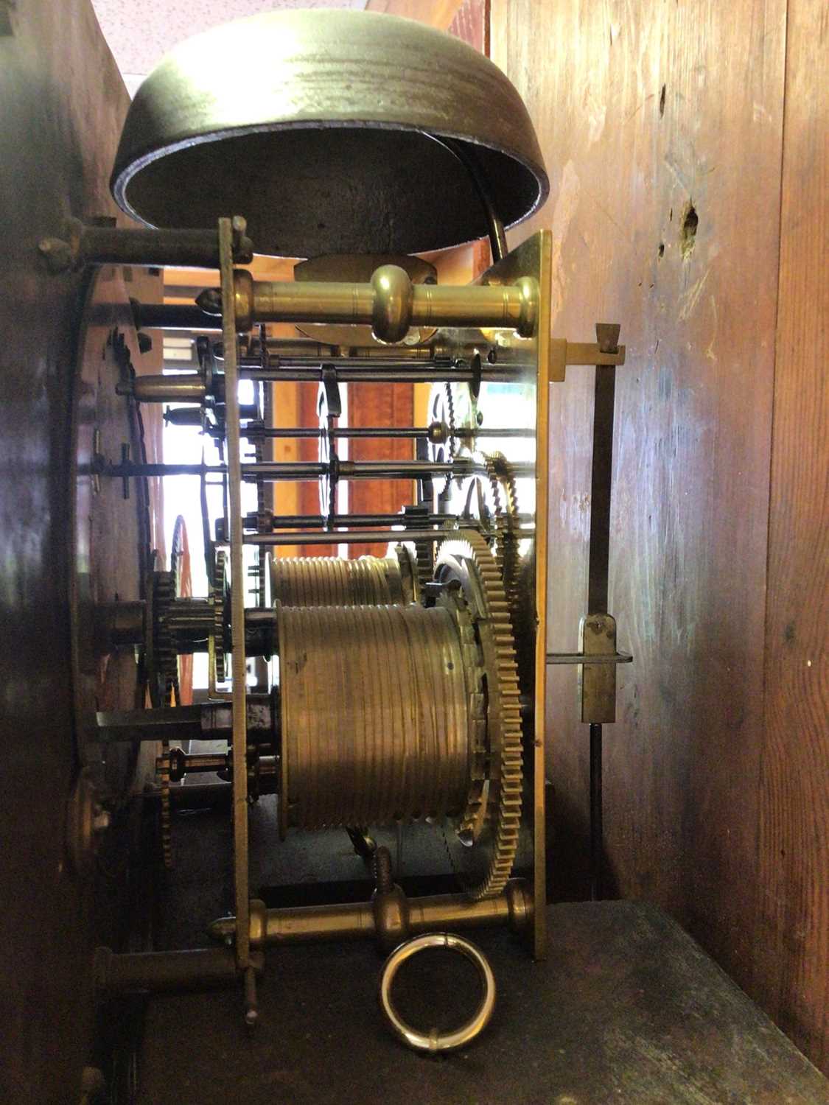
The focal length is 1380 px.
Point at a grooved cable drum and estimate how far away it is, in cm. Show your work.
Location: (371, 715)
Opposite edges: (371, 607), (371, 823)
Size in pixels = 823 - 607 = 216 px
Real size: about 5.0 cm
Depth = focal length * real size / size in pixels = 1380 * 5.0 / 216 = 31.9 cm
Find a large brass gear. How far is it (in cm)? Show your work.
Location: (502, 709)
Opposite edges: (475, 532), (502, 888)
Size in pixels = sqrt((502 - 475)^2 + (888 - 532)^2) = 357 px
Real size: about 8.1 cm
Depth = focal length * real size / size in pixels = 1380 * 8.1 / 357 = 31.3 cm
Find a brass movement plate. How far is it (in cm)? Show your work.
Location: (530, 506)
Opposite edges: (508, 258), (541, 954)
Size in pixels = sqrt((541 - 508)^2 + (954 - 258)^2) = 697 px
Real size: about 16.6 cm
Depth = focal length * real size / size in pixels = 1380 * 16.6 / 697 = 32.9 cm
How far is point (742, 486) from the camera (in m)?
0.327
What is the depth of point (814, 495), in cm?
29.9
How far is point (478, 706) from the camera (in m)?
0.317
